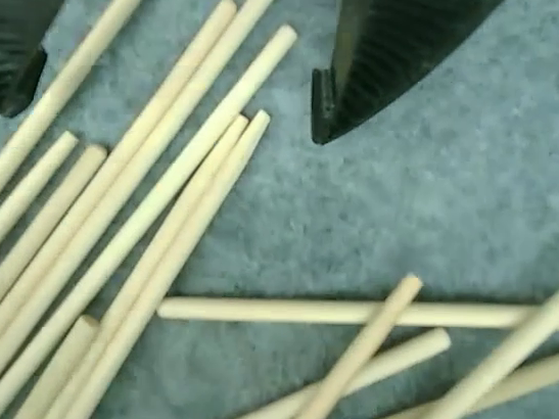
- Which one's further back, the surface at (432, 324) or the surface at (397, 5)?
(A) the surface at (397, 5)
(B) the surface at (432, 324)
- B
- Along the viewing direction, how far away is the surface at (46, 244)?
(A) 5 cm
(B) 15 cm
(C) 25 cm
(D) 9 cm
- B
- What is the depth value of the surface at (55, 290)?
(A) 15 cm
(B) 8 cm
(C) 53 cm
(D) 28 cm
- A
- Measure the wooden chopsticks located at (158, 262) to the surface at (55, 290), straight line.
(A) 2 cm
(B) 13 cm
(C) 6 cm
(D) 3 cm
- D
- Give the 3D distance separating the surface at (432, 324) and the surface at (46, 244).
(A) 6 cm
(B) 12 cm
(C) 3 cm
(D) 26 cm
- B
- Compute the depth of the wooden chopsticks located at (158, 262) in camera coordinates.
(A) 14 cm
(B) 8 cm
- A
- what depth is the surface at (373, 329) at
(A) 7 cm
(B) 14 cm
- B
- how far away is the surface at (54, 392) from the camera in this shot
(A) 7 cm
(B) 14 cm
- B
